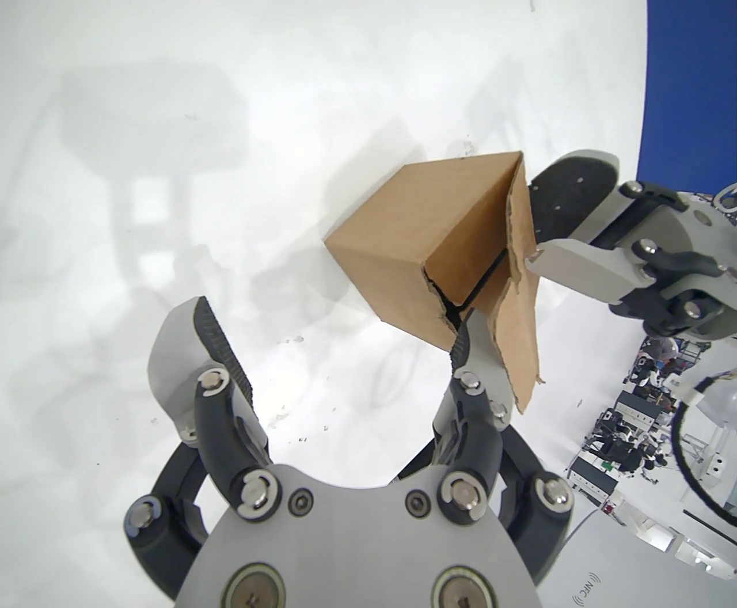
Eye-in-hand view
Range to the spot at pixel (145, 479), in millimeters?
~161 mm.
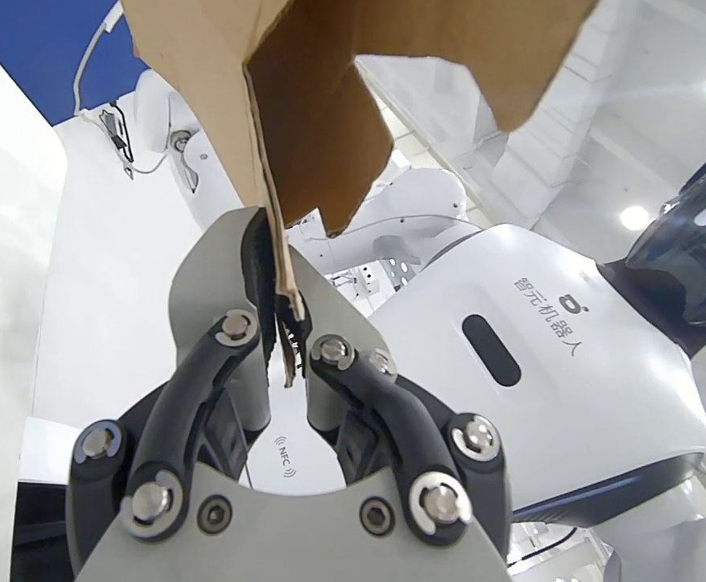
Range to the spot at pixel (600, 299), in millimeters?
~377 mm.
